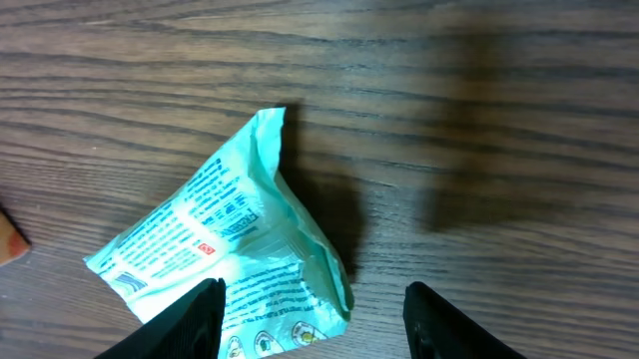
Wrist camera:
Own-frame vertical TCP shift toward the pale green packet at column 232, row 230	up
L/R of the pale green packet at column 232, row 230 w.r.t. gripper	left
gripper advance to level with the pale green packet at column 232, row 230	1.5 cm
